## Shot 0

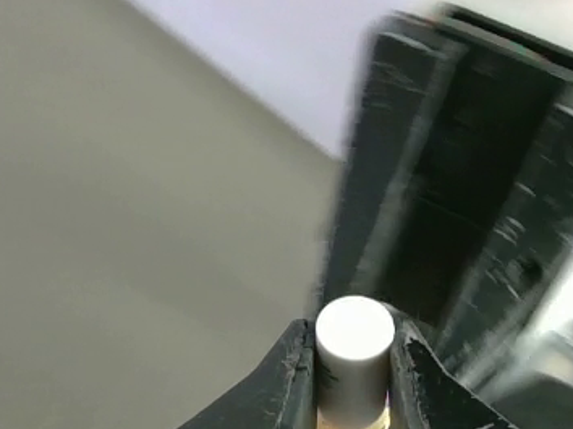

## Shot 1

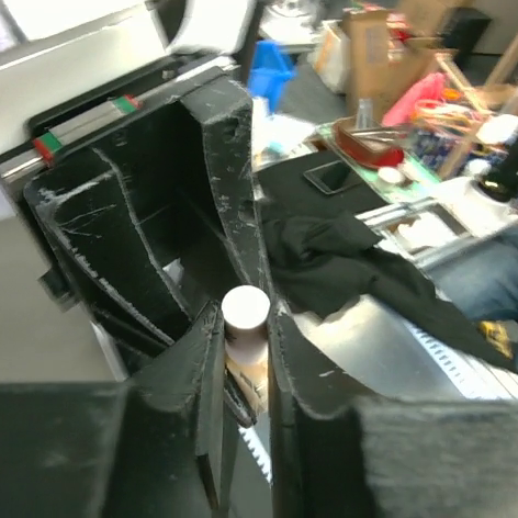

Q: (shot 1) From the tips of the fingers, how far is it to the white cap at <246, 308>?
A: 0.020 m
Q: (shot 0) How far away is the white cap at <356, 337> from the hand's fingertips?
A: 0.023 m
